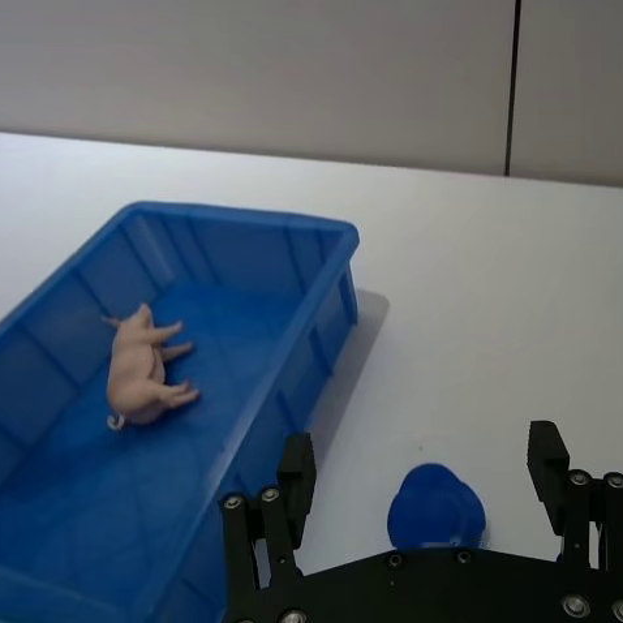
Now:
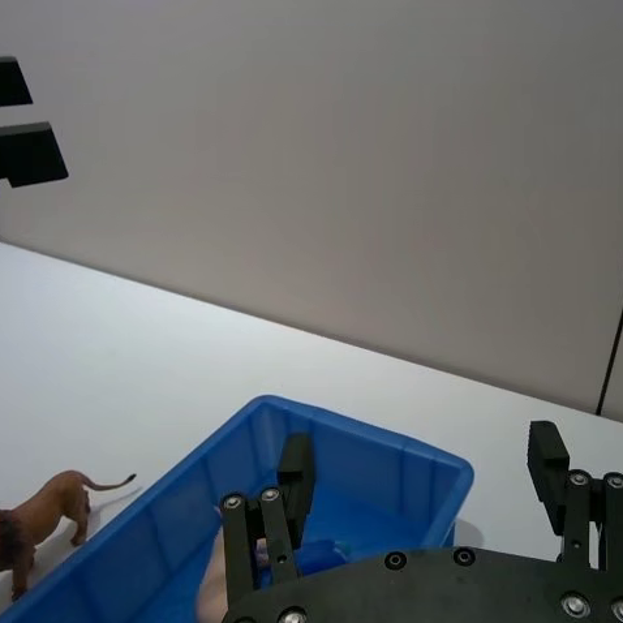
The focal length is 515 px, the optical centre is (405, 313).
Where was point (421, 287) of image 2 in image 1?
[300, 67]
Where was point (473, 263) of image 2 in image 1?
[348, 24]
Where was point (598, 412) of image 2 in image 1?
[507, 173]
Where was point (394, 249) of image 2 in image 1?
[259, 25]
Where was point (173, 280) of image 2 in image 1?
[37, 120]
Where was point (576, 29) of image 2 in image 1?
out of view
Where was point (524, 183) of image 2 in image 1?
out of view
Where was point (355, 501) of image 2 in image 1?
[259, 293]
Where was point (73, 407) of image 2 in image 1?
out of view
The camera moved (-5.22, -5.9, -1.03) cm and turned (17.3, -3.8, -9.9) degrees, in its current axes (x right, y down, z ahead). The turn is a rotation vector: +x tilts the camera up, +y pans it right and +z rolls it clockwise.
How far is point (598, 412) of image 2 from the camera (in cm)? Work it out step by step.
Match in image 1: (507, 173)
Lens distortion: small
Corrected for the turn = (507, 173) rotated by (-17.3, 3.8, 9.9) degrees = (549, 352)
Disparity in y = 352 − 412 = -60 px
Pixels from centre = 352 − 313 = 39 px
Depth = (focal length × move down − pixels from centre × move ahead) / disparity = (515 × (-5.9) − 39 × (-1.03)) / (-60) = (-3038.5 − (-40.17)) / (-60) = -2998.33 / (-60) = 50.0 cm
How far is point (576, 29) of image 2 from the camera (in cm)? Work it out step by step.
Match in image 1: out of view, so can't triangulate
Estimated depth ≈ 37.3 cm
